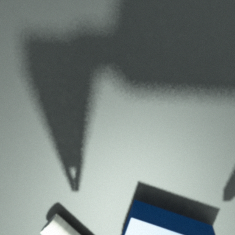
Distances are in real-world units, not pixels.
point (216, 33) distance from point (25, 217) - 16.4 cm
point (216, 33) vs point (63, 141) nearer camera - point (216, 33)
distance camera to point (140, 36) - 16.6 cm
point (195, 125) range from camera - 17.3 cm
